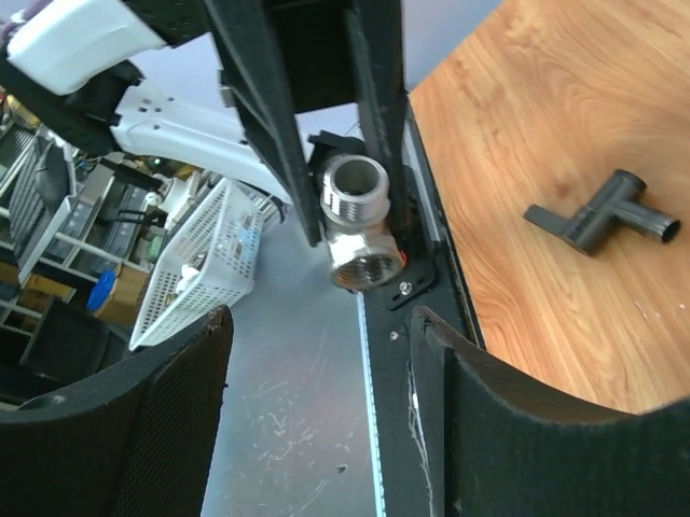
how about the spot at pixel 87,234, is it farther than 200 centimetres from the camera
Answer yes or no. yes
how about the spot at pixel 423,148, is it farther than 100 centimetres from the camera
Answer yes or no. no
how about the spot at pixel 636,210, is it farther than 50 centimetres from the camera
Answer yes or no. no
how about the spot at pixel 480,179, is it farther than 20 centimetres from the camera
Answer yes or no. yes
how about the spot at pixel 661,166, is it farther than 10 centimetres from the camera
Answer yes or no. yes
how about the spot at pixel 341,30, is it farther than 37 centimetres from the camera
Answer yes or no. no
